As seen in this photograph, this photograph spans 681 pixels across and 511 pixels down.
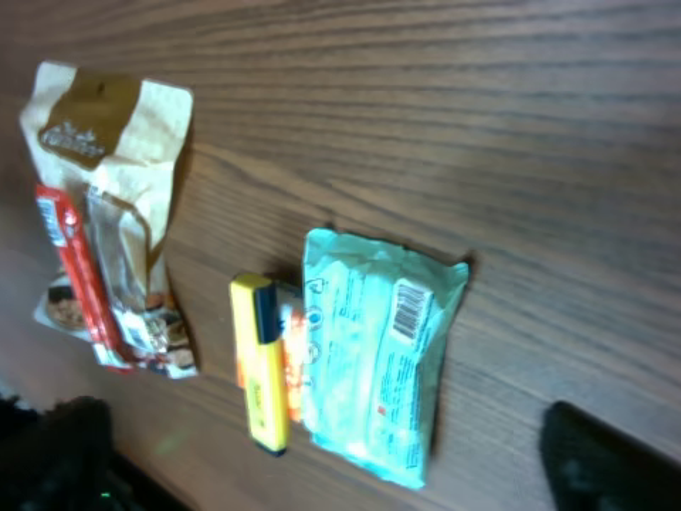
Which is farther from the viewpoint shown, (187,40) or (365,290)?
(187,40)

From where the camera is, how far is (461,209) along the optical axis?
19.9cm

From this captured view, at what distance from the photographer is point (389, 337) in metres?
0.219

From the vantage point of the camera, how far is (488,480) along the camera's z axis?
0.240 meters

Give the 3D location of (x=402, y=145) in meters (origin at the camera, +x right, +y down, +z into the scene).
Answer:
(0.027, -0.048, 0.203)

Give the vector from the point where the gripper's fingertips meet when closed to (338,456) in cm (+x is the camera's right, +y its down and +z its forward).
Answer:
(0.1, 9.6, 20.3)

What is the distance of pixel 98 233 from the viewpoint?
29.6 centimetres

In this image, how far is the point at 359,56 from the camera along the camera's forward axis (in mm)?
200

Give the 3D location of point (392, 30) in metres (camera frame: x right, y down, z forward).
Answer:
(0.021, -0.092, 0.189)

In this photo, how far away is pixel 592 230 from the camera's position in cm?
17.5

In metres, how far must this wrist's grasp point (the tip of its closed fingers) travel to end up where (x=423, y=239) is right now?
0.132

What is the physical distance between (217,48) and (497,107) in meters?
0.149

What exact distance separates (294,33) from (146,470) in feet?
1.497

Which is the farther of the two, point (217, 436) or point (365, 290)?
point (217, 436)

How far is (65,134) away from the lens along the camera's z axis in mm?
291

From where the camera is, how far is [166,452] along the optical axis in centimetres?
43.4

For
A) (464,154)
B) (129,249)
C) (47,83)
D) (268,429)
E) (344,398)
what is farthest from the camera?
(47,83)

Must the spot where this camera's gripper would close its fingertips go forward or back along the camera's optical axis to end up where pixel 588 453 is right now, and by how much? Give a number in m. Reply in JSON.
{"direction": "back", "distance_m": 0.017}

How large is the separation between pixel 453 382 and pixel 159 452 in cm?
33.9

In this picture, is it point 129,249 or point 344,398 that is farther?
point 129,249

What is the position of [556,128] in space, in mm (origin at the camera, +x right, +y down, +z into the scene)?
(79, -46, 169)

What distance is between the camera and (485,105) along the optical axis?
180mm

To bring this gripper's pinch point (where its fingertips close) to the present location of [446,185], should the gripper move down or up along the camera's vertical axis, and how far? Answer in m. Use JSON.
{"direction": "up", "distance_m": 0.065}

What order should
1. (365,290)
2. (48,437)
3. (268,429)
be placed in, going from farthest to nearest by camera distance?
1. (268,429)
2. (365,290)
3. (48,437)

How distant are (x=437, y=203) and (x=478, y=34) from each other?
0.224 ft

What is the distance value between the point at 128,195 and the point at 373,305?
16.9cm

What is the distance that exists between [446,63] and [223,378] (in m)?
0.263
